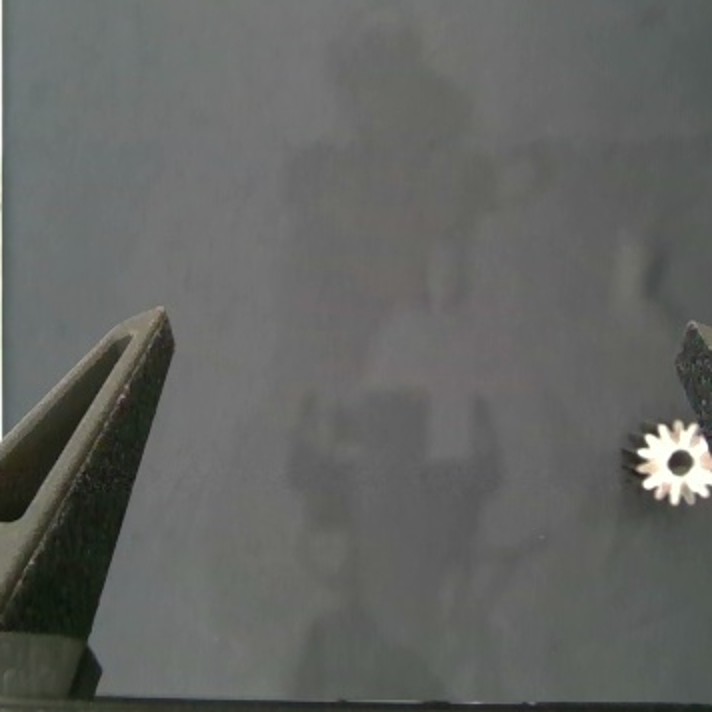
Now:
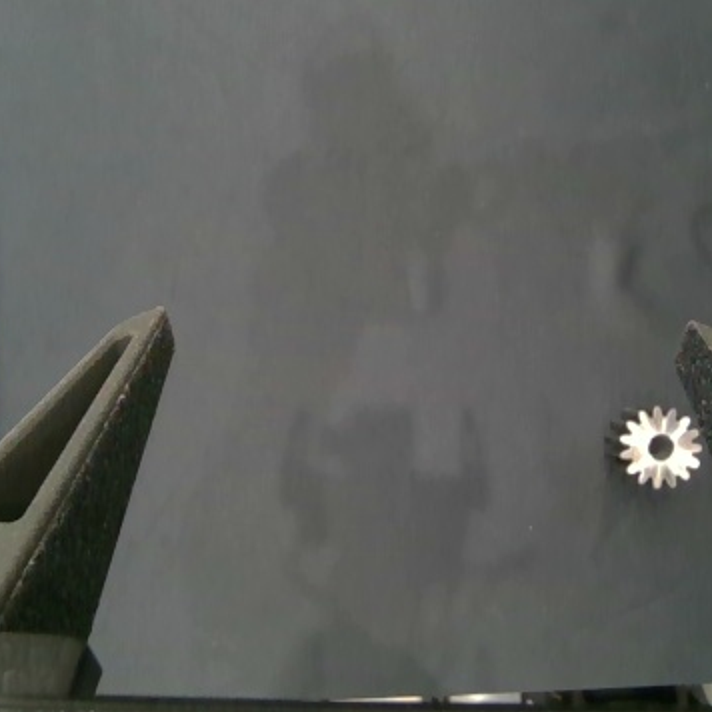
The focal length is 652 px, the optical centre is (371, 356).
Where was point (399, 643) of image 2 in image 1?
[403, 645]
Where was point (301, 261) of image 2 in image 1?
[318, 253]
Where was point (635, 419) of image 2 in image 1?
[654, 432]
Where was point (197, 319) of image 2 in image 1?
[210, 309]
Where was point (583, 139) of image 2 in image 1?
[614, 136]
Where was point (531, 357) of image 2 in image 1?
[550, 361]
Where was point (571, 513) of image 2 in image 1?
[585, 522]
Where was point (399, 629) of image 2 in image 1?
[404, 631]
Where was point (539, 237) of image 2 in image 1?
[564, 237]
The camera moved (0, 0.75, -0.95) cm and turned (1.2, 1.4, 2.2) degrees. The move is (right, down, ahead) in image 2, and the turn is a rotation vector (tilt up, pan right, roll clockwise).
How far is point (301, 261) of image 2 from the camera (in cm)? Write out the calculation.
Same point in image 1: (318, 253)
Lens distortion: small
Without the rotation = (318, 253) rotated by (-1.2, -1.4, -2.2) degrees = (298, 269)
Disparity in y = 269 − 261 = 8 px, too small to triangulate
Estimated depth ≈ 43.9 cm
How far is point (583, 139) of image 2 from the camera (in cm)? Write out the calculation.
Same point in image 1: (614, 136)
Lens distortion: small
Without the rotation = (614, 136) rotated by (-1.2, -1.4, -2.2) degrees = (586, 144)
Disparity in y = 144 − 139 = 5 px, too small to triangulate
Estimated depth ≈ 44.2 cm
